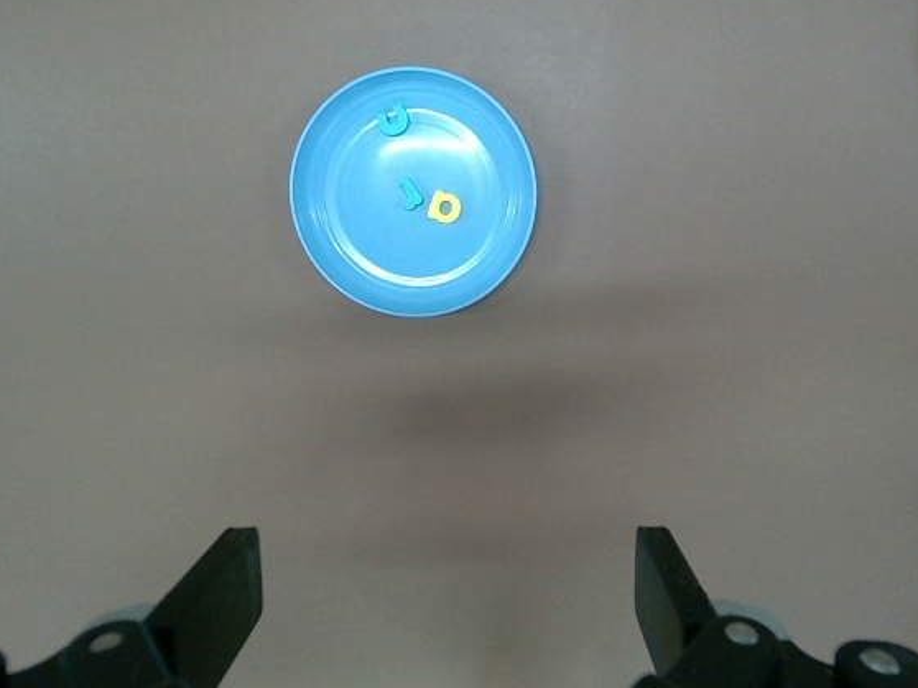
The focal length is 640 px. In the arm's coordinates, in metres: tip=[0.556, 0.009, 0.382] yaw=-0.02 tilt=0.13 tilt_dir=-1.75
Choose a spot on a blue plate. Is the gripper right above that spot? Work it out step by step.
Blue plate: pixel (413, 178)
Spot straight below the gripper: (487, 276)
Offset right in the image ≈ -0.061 m
Offset up in the image ≈ 0.080 m
Image right, in the arm's axes = (cos(yaw), sin(yaw)) = (cos(-0.02), sin(-0.02)) = (1.000, -0.020)
Image up, in the arm's axes = (-sin(yaw), cos(yaw)) = (0.020, 1.000)
Move = offset right × image right + offset up × image up = -0.061 × (1.000, -0.020) + 0.080 × (0.020, 1.000) = (-0.059, 0.081) m
New position = tip + move = (0.556, 0.009) + (-0.059, 0.081) = (0.497, 0.090) m
Length of the move = √((-0.059)² + 0.081²) = 0.100 m
Lined up (within 0.02 m)? 0.100 ≥ 0.02, so no
